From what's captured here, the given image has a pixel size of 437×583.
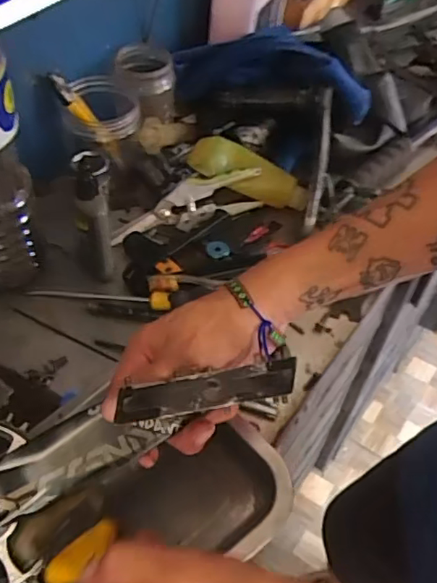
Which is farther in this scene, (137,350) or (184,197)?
(184,197)

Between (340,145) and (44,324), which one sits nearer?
(44,324)

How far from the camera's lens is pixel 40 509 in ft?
1.224

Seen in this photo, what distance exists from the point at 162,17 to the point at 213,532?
23.66 inches

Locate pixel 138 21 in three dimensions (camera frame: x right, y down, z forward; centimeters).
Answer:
(-9.7, -32.1, 70.8)

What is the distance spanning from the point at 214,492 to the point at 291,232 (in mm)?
347

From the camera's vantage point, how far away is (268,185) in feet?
2.353

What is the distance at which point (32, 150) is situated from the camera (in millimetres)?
647

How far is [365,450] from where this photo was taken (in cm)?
150.2

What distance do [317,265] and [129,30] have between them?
1.541 feet

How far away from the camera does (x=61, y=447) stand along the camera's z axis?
377 mm

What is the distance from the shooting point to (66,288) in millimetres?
627

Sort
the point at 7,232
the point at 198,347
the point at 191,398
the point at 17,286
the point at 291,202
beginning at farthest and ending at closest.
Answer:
1. the point at 291,202
2. the point at 17,286
3. the point at 7,232
4. the point at 198,347
5. the point at 191,398

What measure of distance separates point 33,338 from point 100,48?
0.367 m

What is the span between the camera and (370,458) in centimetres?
148.5

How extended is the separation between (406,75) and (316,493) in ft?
3.112

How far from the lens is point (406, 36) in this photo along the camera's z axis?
3.221 feet

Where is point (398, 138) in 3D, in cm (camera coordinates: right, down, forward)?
(23.6, -20.1, 80.9)

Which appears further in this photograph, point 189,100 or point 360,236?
point 189,100

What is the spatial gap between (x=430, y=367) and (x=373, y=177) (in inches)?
43.39

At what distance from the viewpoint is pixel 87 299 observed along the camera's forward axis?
62.0 cm

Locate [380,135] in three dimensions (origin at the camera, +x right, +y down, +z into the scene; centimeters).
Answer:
(21.5, -20.6, 81.2)

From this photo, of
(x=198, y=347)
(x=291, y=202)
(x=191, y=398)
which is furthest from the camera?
(x=291, y=202)
